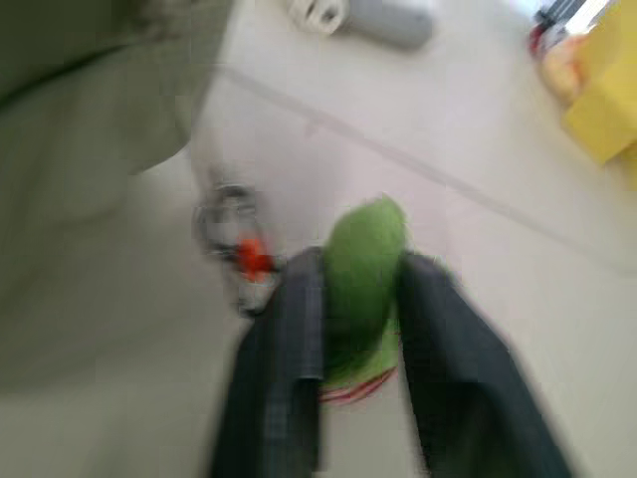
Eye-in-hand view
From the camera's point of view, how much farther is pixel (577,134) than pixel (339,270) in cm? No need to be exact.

About 26 cm.

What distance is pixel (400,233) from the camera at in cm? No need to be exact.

About 9 cm.

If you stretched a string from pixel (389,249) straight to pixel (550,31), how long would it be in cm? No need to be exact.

About 43 cm.

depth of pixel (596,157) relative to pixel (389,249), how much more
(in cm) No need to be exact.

About 26 cm.

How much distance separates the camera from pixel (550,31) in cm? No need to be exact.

About 39 cm.

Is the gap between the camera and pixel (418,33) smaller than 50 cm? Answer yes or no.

Yes.

